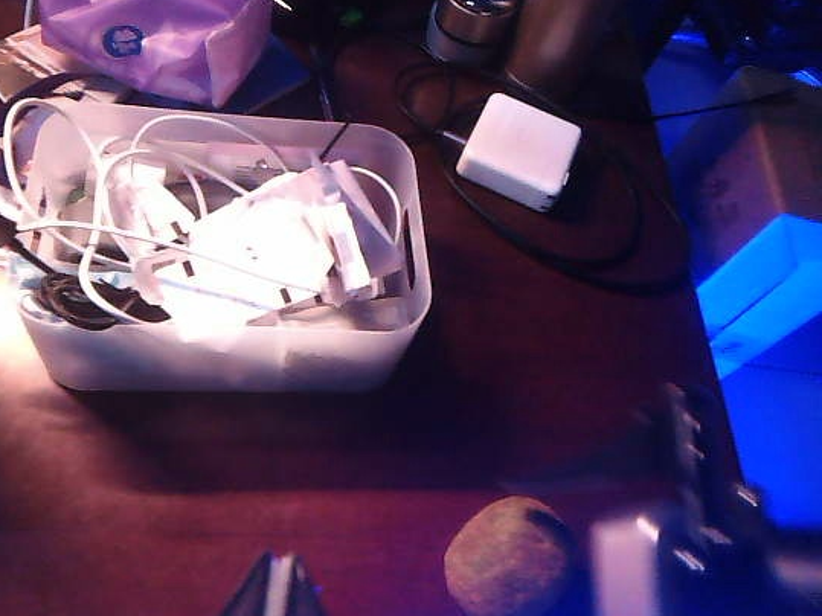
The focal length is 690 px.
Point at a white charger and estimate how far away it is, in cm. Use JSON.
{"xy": [519, 153], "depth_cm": 53.2}
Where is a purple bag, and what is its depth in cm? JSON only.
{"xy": [173, 28], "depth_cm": 47.1}
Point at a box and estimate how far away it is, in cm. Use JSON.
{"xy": [288, 356], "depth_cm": 38.9}
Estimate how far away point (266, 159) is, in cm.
45.1
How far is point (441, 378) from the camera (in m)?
0.455
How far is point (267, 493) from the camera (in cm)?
39.9
